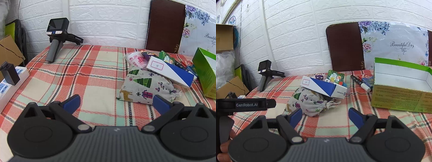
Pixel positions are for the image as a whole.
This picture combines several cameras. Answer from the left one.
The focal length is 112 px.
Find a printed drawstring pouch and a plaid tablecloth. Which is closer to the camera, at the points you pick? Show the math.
Printed drawstring pouch: pixel (143, 88), depth ≈ 23.6 cm
Plaid tablecloth: pixel (95, 80), depth ≈ 30.3 cm
Depths: 23.6 < 30.3
Answer: printed drawstring pouch
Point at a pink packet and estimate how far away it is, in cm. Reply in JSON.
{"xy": [137, 60], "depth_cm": 35.4}
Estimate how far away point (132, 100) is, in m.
0.247
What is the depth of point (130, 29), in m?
0.481
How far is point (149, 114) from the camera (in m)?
0.226
